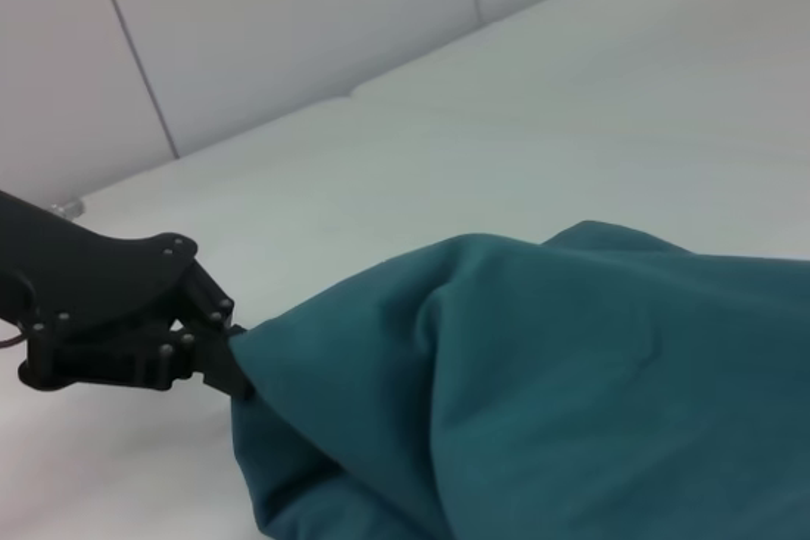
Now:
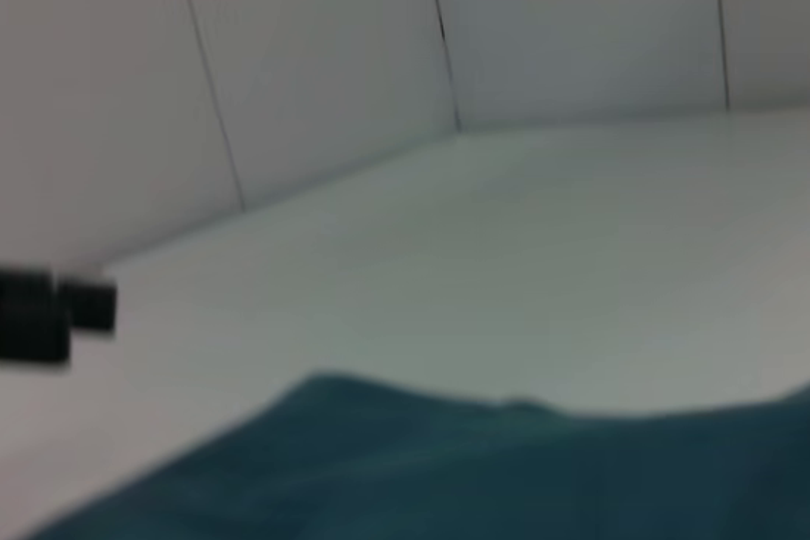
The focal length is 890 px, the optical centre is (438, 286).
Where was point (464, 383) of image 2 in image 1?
[661, 219]
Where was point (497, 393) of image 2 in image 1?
[690, 233]
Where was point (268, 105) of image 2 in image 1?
out of view
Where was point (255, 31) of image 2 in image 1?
out of view
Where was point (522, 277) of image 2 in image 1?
[741, 100]
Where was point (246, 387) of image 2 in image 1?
[462, 206]
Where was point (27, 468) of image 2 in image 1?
[284, 267]
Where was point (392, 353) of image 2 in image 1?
[597, 181]
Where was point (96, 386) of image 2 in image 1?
[337, 193]
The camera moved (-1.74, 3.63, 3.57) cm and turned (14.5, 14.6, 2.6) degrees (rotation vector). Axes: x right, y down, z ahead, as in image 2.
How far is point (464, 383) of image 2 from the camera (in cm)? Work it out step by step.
Same point in image 1: (661, 219)
Lens distortion: small
Without the rotation = (661, 219) rotated by (-14.5, -14.6, -2.6) degrees = (432, 441)
Shift in y = 441 − 383 = 58 px
Pixels from centre = 441 − 286 = 155 px
Depth = (focal length × move down − pixels from centre × move ahead) ÷ shift = (890 × 3.63 − 155 × 3.57) ÷ 58 = (3230.7 − 553.35) ÷ 58 = 2677.35 ÷ 58 = 46.2 cm
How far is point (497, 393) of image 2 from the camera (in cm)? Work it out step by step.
Same point in image 1: (690, 233)
Lens distortion: small
Without the rotation = (690, 233) rotated by (-14.5, -14.6, -2.6) degrees = (460, 453)
Shift in y = 453 − 393 = 60 px
Pixels from centre = 453 − 286 = 167 px
Depth = (focal length × move down − pixels from centre × move ahead) ÷ shift = (890 × 3.63 − 167 × 3.57) ÷ 60 = (3230.7 − 596.19) ÷ 60 = 2634.51 ÷ 60 = 43.9 cm
